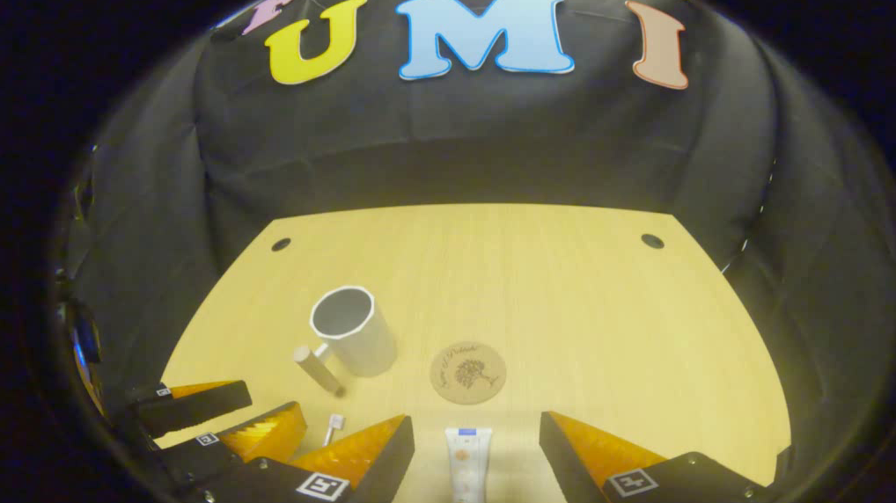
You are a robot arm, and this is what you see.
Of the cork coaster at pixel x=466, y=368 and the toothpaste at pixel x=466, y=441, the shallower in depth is the toothpaste.
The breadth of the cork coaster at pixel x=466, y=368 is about 9.2 centimeters.
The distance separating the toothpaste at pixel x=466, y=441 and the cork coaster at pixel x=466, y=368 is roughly 10.3 centimeters.
